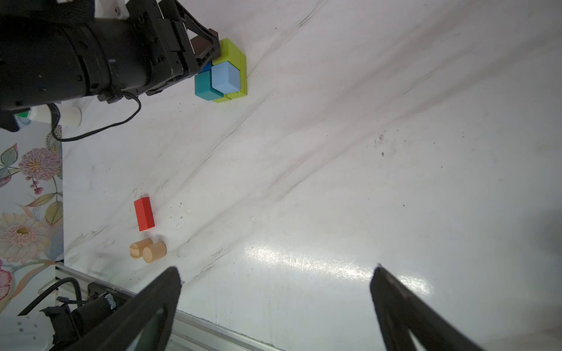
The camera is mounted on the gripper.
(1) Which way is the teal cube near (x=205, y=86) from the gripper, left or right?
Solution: left
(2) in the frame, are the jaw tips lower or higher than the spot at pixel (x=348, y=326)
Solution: higher
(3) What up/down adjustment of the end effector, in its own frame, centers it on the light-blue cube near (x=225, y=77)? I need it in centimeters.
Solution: 6.9 centimetres up
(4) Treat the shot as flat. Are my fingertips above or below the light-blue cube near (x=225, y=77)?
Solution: below
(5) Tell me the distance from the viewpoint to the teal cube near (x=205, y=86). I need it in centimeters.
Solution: 28.9 centimetres
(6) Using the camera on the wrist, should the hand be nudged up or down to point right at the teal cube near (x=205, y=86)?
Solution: up
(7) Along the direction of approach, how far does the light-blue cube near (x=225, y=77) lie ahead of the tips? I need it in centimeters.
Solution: 23.6 centimetres
